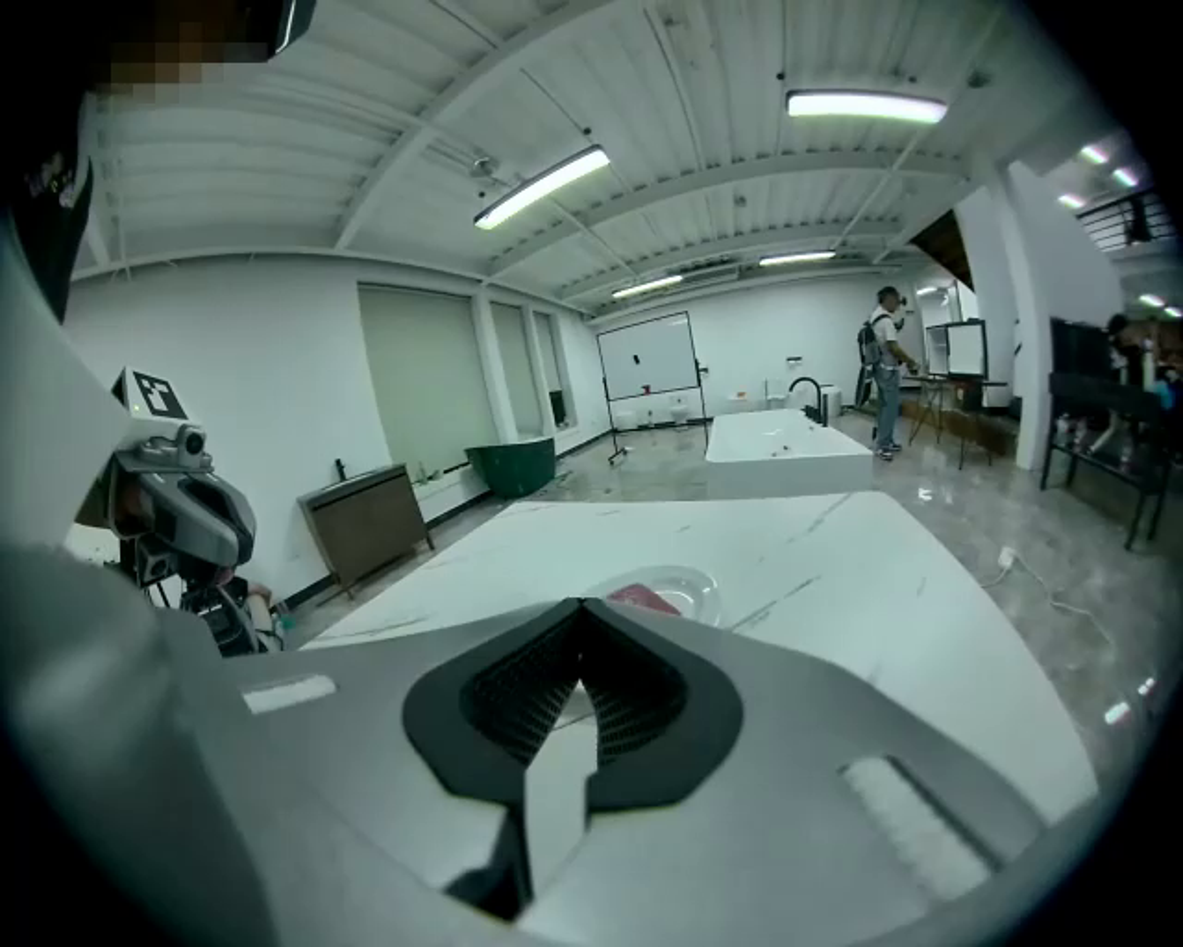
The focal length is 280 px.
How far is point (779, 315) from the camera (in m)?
4.24
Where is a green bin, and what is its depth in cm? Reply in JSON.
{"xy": [511, 463], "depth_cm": 314.5}
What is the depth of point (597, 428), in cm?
573.4
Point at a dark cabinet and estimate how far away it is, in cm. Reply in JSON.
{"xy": [368, 518], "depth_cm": 177.2}
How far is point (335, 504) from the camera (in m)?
1.56
